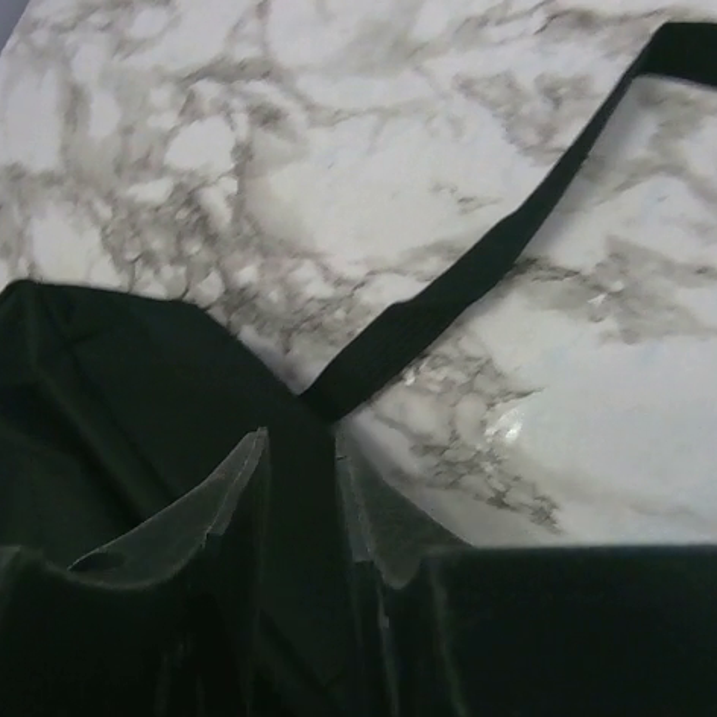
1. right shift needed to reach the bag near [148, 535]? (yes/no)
No
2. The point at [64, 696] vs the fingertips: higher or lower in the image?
Lower
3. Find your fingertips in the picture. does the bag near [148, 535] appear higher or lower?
Lower
